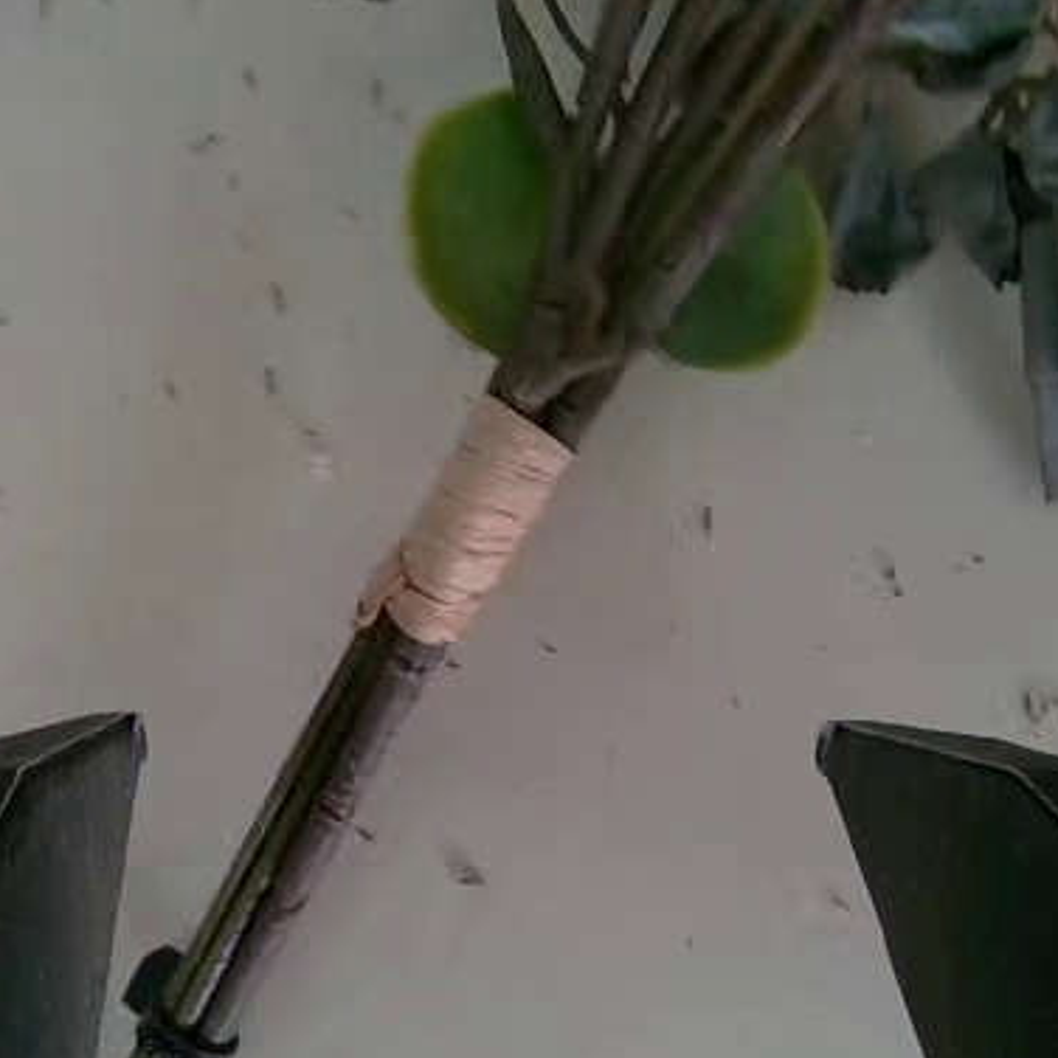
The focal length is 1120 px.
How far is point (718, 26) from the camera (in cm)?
11.3
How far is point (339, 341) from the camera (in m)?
0.149
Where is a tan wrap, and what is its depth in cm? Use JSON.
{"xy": [468, 521], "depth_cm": 13.1}
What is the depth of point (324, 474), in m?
0.150
